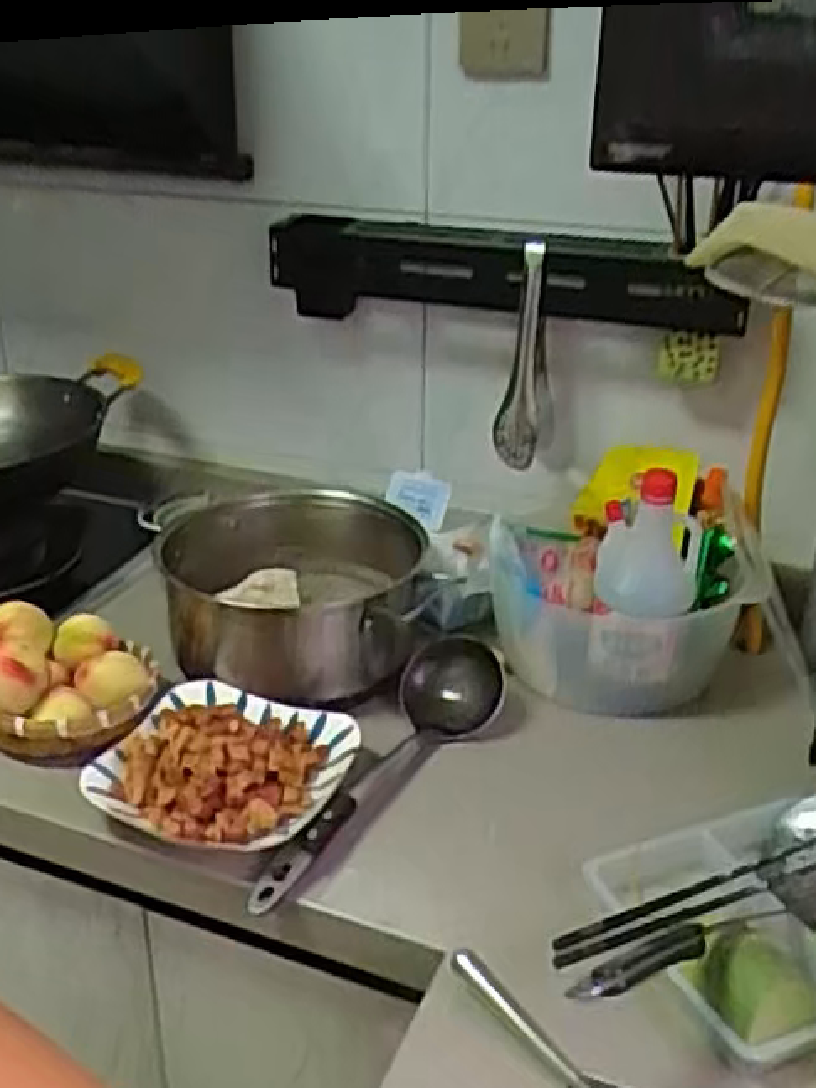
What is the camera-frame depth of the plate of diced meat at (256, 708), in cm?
90.7
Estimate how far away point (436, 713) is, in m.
0.91
